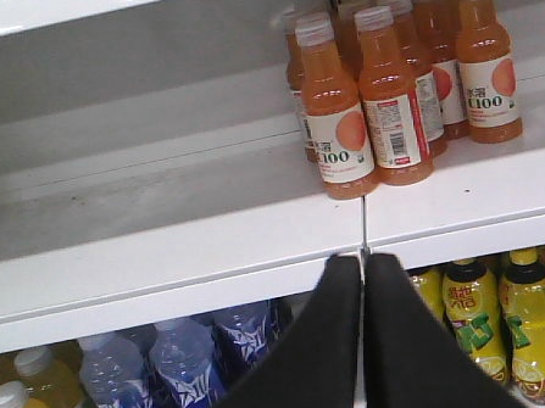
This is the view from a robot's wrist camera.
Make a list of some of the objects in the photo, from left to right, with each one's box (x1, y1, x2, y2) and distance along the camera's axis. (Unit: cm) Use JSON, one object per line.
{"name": "orange drink bottle", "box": [283, 11, 317, 163], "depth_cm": 73.2}
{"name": "orange juice bottle", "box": [295, 13, 378, 200], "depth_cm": 64.4}
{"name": "orange juice bottle", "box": [355, 6, 434, 185], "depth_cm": 64.5}
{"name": "yellow bottle", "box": [443, 258, 510, 385], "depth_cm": 70.4}

